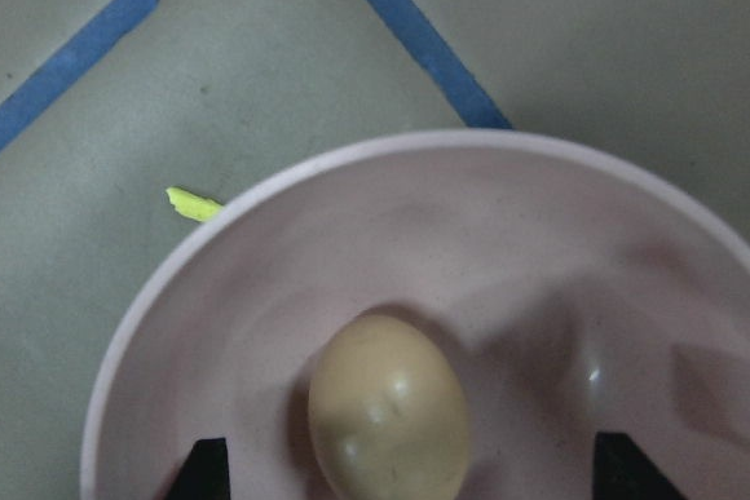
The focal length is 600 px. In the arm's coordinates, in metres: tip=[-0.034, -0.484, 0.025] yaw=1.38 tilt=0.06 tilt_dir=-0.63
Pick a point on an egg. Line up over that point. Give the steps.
Egg: pixel (389, 436)
Spot straight below the gripper: (406, 451)
Offset right in the picture ≈ -0.005 m
Offset up in the picture ≈ 0.009 m
Picture right, in the arm's axes = (cos(yaw), sin(yaw)) = (cos(1.38), sin(1.38)) = (0.190, 0.982)
Picture up, in the arm's axes = (-sin(yaw), cos(yaw)) = (-0.982, 0.190)
Move = offset right × picture right + offset up × picture up = -0.005 × (0.190, 0.982) + 0.009 × (-0.982, 0.190) = (-0.010, -0.003) m
Target = tip + move = (-0.034, -0.484) + (-0.010, -0.003) = (-0.044, -0.487) m
Length of the move = √((-0.010)² + (-0.003)²) = 0.010 m
Lined up before moving (within 0.02 m)? 0.010 < 0.02, so yes
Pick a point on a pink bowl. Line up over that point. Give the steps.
Pink bowl: pixel (525, 275)
Spot straight below the gripper: (406, 451)
Offset right in the picture ≈ 0.034 m
Offset up in the picture ≈ 0.044 m
Picture right, in the arm's axes = (cos(yaw), sin(yaw)) = (cos(1.38), sin(1.38)) = (0.190, 0.982)
Picture up, in the arm's axes = (-sin(yaw), cos(yaw)) = (-0.982, 0.190)
Move = offset right × picture right + offset up × picture up = 0.034 × (0.190, 0.982) + 0.044 × (-0.982, 0.190) = (-0.037, 0.042) m
Target = tip + move = (-0.034, -0.484) + (-0.037, 0.042) = (-0.071, -0.442) m
Length of the move = √((-0.037)² + 0.042²) = 0.056 m
Lined up before moving (within 0.02 m)? 0.056 ≥ 0.02, so no
